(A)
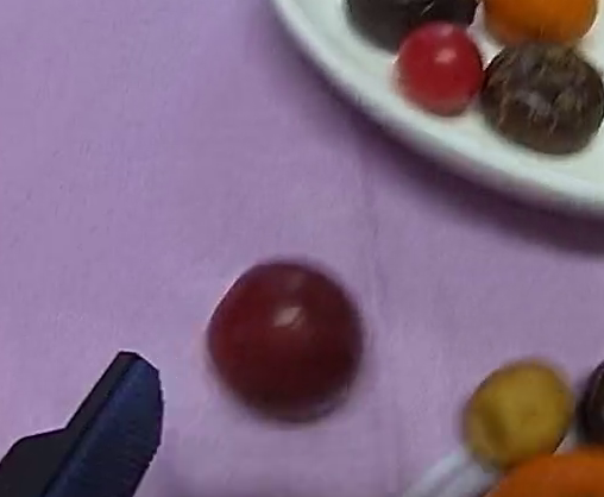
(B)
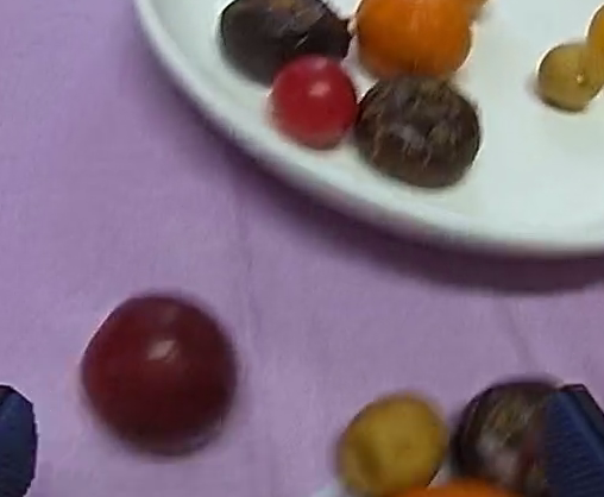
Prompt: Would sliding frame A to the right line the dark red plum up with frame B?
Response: no

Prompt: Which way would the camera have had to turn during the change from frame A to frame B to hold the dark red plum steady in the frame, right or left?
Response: left

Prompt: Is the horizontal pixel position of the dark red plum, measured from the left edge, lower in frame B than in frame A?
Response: yes

